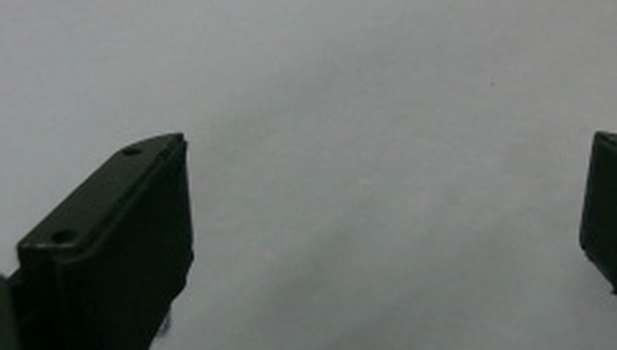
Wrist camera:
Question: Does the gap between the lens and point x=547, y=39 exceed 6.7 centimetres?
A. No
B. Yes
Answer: B. Yes

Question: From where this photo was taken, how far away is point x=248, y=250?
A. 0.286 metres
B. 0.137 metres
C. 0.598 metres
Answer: B. 0.137 metres

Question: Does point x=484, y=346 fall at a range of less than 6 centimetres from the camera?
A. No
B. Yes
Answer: A. No

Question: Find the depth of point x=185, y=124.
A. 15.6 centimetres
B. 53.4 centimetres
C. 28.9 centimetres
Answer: A. 15.6 centimetres

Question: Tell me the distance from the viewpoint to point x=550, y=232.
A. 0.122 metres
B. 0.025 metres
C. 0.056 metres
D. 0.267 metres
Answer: A. 0.122 metres

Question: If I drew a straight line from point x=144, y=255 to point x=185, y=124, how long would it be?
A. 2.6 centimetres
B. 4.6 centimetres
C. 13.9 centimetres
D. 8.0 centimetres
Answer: D. 8.0 centimetres

